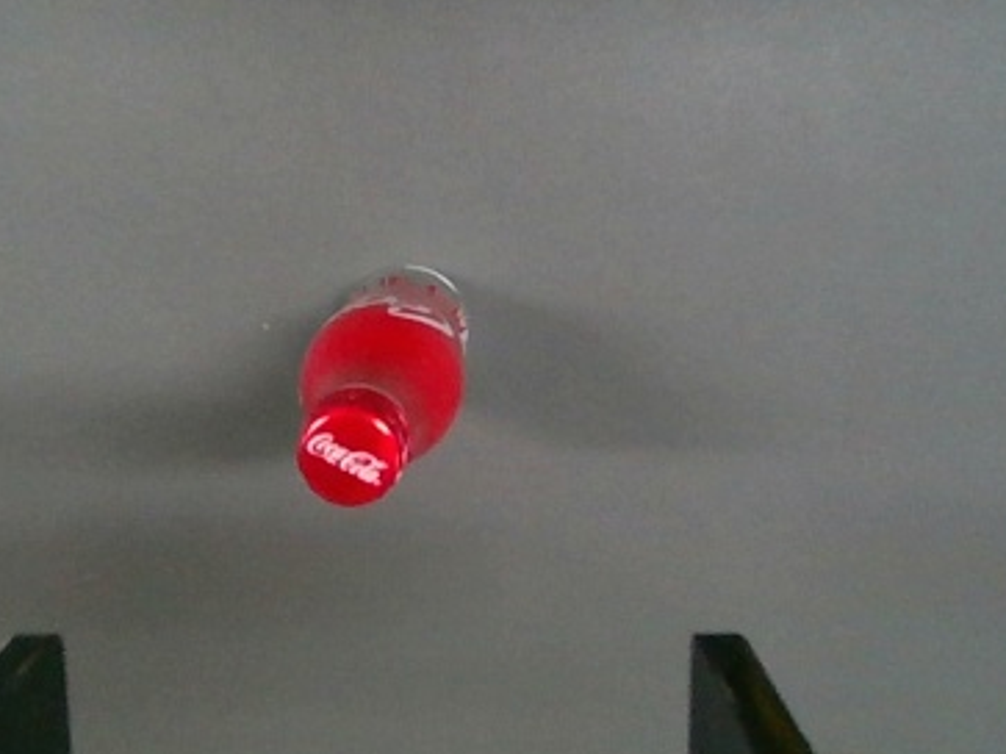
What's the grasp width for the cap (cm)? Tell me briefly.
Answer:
The width across the cap works out to 2.9 centimetres.
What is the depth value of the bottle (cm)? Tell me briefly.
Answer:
The camera sees the bottle at a depth of 29.5 centimetres.
